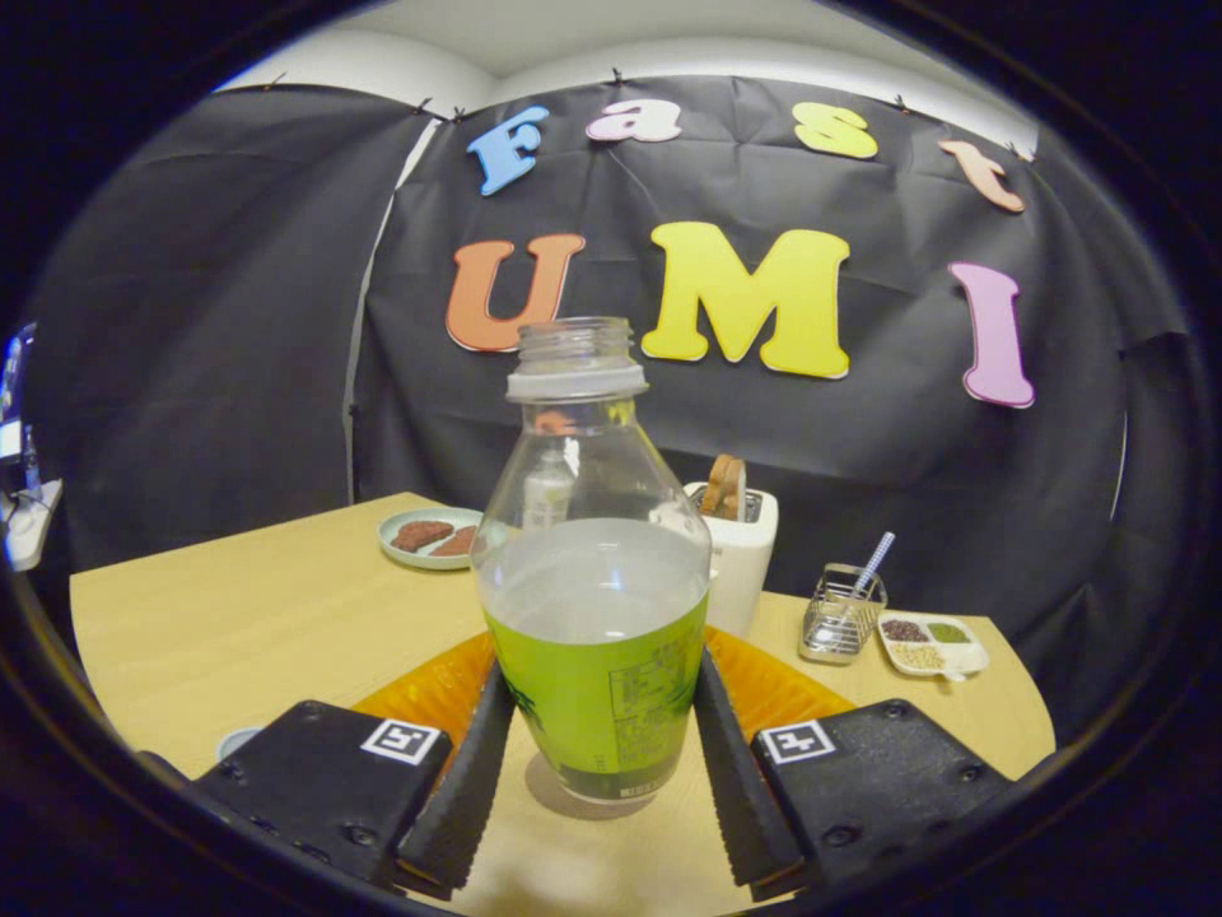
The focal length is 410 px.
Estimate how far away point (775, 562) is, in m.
0.62
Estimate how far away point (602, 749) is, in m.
0.10
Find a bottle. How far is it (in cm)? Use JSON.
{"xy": [593, 555], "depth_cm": 9.3}
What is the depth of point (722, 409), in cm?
62.5
